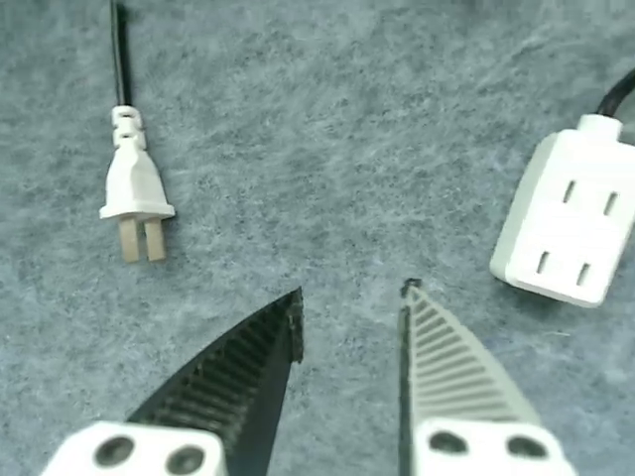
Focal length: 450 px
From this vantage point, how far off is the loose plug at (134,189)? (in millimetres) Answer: 144 mm
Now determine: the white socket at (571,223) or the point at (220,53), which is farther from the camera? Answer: the point at (220,53)
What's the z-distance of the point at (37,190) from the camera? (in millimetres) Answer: 167 mm
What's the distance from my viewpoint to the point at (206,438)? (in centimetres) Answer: 7.1 cm
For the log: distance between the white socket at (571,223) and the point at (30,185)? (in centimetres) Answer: 18.4 cm
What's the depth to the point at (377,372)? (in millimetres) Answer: 160 mm
